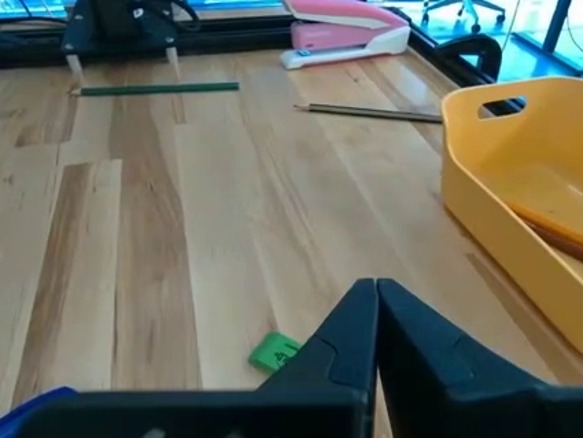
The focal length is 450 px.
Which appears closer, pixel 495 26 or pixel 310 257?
pixel 310 257

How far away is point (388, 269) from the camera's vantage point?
0.288 m

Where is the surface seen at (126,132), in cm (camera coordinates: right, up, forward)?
(-14.9, 7.9, 42.4)

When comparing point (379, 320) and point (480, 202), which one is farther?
point (480, 202)

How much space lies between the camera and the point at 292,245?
30.8 centimetres

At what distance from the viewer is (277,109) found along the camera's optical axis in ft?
1.508

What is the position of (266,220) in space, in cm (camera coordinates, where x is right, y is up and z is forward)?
(-1.7, -0.1, 32.7)

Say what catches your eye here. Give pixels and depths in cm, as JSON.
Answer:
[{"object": "green eraser", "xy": [277, 350], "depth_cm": 23.9}]

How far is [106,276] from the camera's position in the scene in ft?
0.950

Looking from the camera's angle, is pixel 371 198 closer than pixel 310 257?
No

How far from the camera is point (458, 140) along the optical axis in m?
0.323

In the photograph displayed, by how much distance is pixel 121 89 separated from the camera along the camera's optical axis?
0.485 metres

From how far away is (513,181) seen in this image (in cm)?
34.9

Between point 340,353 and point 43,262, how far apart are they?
0.934ft

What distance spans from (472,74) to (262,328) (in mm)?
396

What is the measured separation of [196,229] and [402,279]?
146 millimetres

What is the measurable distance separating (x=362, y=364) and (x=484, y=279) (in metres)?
0.246

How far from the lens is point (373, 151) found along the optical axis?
0.397m
